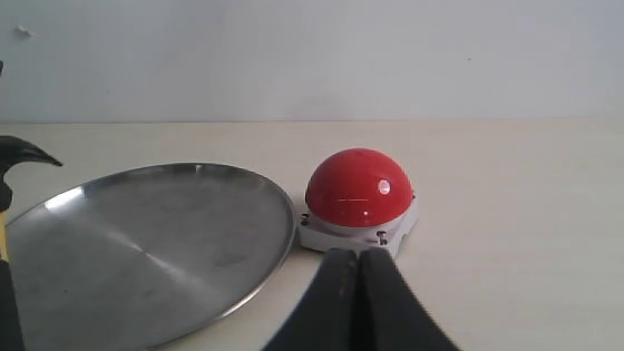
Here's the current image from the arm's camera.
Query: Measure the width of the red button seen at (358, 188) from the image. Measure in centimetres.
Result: Somewhere near 8.9 centimetres.
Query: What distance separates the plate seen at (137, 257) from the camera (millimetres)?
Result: I'd say 478 millimetres.
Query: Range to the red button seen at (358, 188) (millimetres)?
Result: It's about 451 millimetres away.
